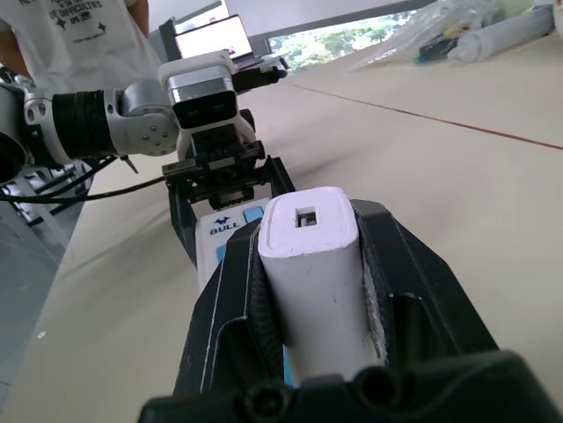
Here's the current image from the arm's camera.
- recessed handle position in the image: not in view
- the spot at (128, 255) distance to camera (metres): 0.321
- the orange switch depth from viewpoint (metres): not in view
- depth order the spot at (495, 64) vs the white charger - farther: spot at (495, 64)
